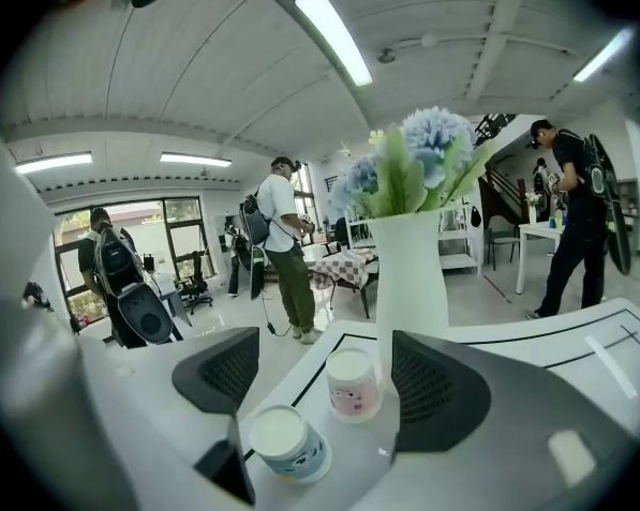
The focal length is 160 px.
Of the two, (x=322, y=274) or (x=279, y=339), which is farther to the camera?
(x=322, y=274)

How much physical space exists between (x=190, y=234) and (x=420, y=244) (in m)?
4.86

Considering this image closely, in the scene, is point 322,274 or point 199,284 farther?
point 199,284

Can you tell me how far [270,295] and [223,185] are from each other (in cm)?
340.2

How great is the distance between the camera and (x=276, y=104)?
5.702 feet

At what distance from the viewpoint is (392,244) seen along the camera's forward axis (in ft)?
0.48

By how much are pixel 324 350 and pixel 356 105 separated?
2830 millimetres

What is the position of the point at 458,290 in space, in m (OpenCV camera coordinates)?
(1.697, 0.446, 1.603)

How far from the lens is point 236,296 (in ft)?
10.40

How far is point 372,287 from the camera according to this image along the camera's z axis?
2.35 meters

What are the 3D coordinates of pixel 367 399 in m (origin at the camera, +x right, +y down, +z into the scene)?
(0.053, 0.166, 0.147)

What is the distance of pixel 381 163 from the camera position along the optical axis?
0.11 meters

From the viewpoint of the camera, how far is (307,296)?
1356 millimetres

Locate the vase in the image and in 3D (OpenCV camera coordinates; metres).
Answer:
(411, 286), at (0.089, 0.031, 0.145)

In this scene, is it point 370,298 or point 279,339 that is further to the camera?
point 370,298

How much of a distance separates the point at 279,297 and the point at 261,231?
1.85 metres

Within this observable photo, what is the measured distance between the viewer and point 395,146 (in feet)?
0.32

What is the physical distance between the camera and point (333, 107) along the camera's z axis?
79.39 inches
